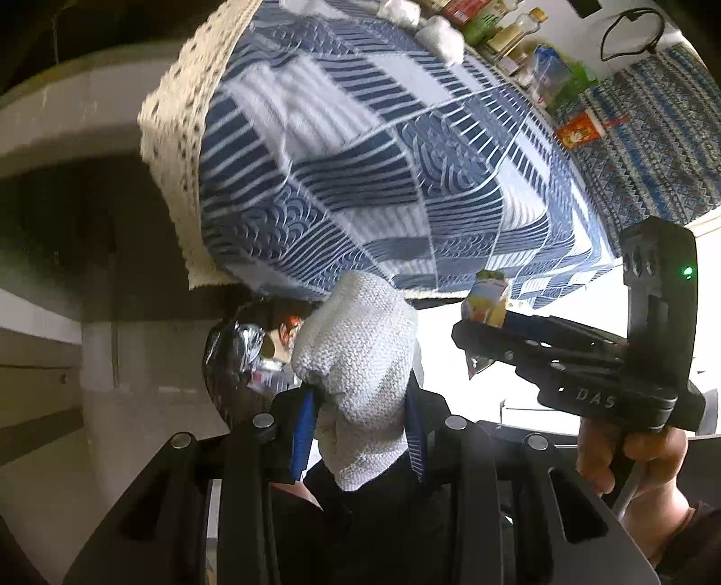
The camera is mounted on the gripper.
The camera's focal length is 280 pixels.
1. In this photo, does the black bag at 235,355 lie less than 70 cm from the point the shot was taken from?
yep
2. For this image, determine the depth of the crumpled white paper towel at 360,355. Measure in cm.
Roughly 9.3 cm.
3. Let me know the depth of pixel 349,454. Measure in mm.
About 109 mm.
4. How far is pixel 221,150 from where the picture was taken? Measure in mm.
Approximately 115 mm.
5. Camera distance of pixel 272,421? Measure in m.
It's 0.077 m away.
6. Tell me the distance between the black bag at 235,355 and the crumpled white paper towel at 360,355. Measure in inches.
Close to 15.6 in.
